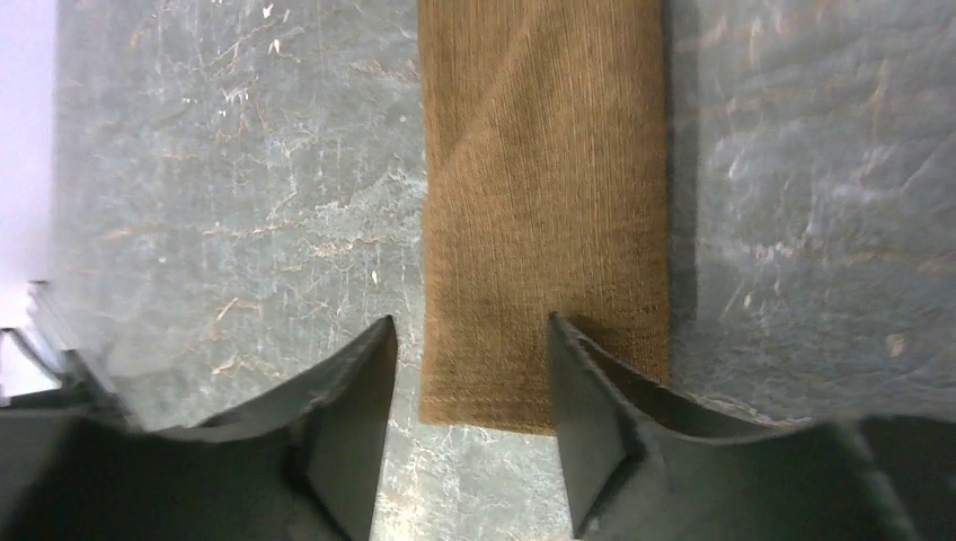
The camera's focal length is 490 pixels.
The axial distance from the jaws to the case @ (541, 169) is 0.034 metres.
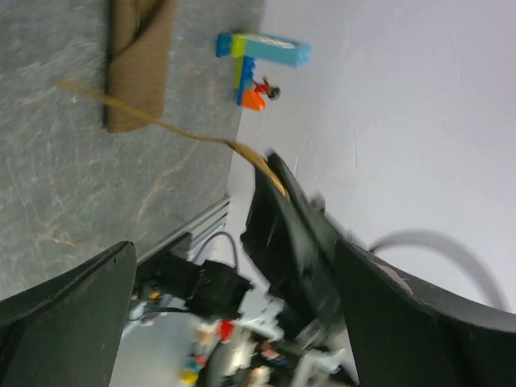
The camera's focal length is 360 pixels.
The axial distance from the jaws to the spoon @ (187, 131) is 0.348 metres.
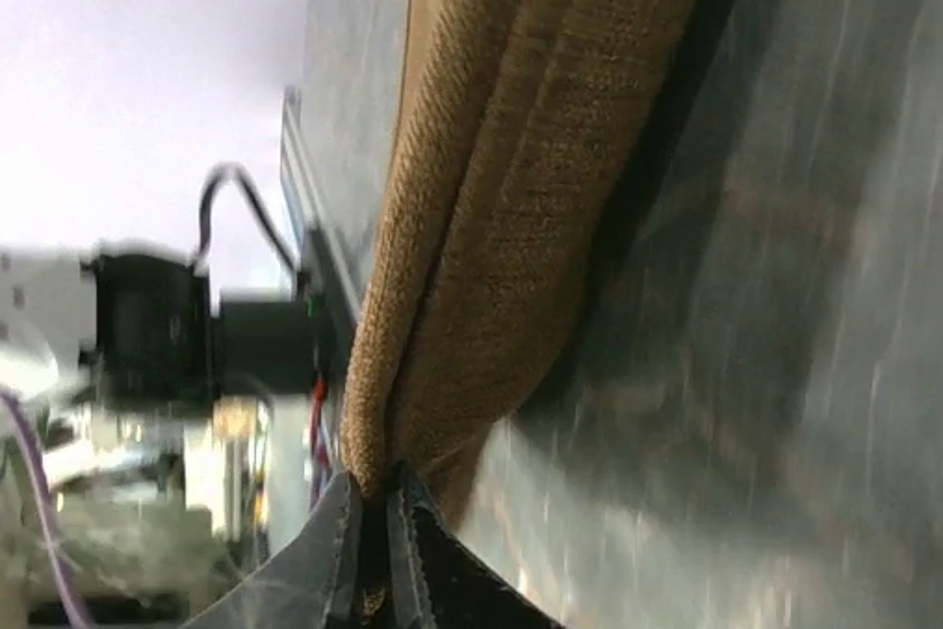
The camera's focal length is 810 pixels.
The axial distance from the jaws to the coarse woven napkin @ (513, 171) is 0.029 metres.
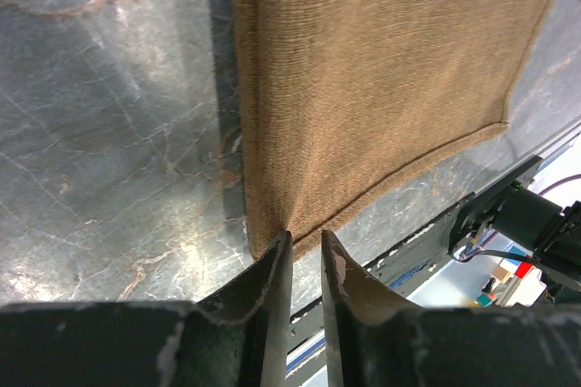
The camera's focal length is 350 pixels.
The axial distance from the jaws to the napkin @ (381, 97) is 0.064 metres.
